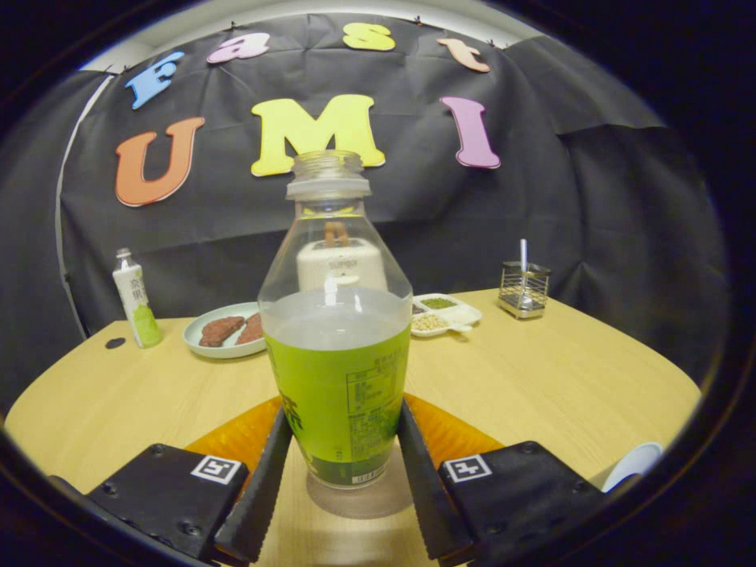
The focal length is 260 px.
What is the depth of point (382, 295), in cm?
9.3
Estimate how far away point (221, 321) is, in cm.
44.6
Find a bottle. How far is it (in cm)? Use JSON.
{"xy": [333, 300], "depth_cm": 8.8}
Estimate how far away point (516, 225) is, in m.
0.61
